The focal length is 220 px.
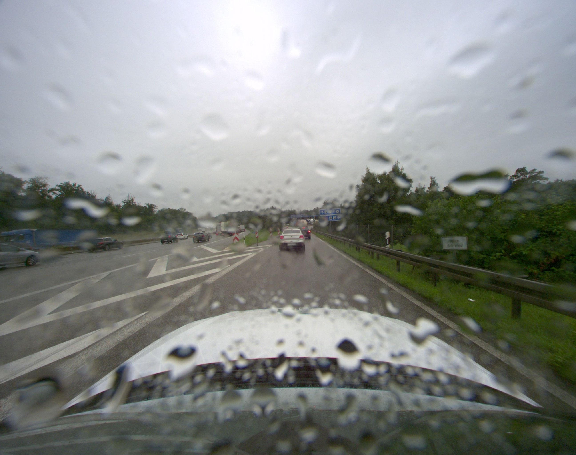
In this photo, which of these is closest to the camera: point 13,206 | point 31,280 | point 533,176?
point 31,280

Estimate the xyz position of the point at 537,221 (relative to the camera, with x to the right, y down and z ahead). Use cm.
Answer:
(602, -12, 530)

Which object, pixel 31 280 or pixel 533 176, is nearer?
pixel 31 280

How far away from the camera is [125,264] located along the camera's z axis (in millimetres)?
11050

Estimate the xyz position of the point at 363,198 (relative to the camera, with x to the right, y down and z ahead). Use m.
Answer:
(6.59, -2.55, 19.77)

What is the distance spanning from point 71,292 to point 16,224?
370 ft

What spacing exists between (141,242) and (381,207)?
4166 centimetres

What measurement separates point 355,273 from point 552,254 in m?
4.34

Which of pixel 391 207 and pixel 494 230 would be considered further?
pixel 391 207

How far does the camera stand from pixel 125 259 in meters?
13.5

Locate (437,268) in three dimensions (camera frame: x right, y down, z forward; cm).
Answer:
(358, 102, 532)

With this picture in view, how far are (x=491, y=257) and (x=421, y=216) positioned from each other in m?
2.03

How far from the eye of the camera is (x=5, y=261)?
1252 centimetres

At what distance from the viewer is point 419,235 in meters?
6.93

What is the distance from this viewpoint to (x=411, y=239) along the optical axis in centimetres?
636

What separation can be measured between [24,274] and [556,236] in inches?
758

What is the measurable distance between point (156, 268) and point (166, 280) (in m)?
2.94

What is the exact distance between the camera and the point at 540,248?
16.0ft

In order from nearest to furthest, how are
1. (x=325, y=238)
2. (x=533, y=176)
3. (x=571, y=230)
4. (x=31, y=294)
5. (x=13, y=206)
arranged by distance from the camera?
(x=571, y=230) → (x=31, y=294) → (x=325, y=238) → (x=533, y=176) → (x=13, y=206)

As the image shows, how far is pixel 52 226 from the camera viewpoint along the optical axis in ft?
258

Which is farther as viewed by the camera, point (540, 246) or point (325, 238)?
point (325, 238)

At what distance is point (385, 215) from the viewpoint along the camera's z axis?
1950 centimetres

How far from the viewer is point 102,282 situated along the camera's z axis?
6.79 m
